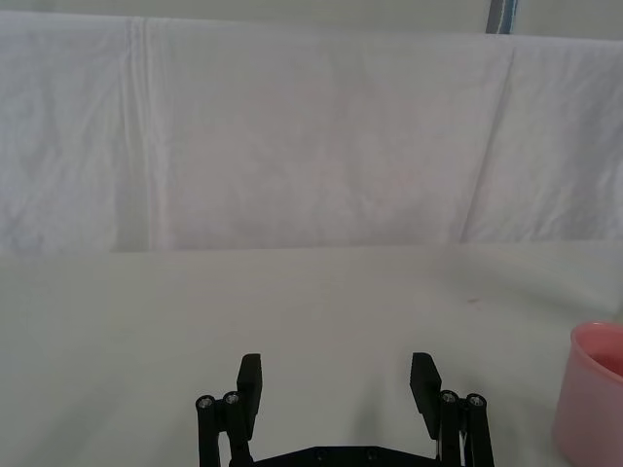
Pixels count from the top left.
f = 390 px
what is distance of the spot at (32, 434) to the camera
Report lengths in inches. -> The camera is 11.5 in from the spot at (32, 434).
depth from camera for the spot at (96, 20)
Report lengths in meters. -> 0.469 m or so.
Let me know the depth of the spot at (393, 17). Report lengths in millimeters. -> The spot at (393, 17) sits about 592 mm away.
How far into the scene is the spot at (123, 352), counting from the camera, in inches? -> 14.7 in from the camera.
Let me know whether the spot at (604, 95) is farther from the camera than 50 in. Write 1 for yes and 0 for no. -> 0
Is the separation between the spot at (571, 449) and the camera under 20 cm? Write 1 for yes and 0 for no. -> 0
